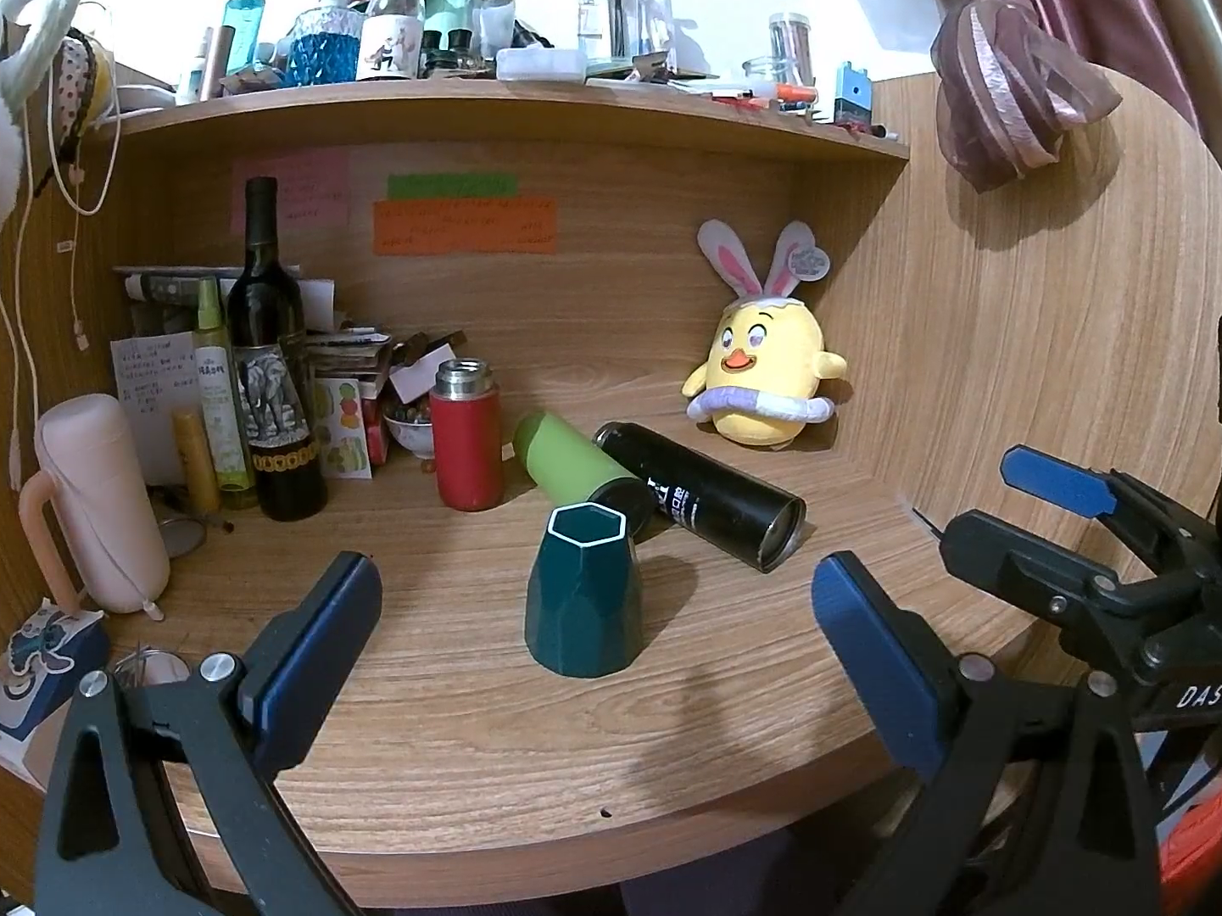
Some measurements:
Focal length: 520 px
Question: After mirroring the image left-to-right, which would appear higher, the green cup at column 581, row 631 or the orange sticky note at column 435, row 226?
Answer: the orange sticky note

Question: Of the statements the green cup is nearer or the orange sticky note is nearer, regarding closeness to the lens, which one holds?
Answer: the green cup is nearer

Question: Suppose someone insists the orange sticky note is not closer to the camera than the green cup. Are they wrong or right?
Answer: right

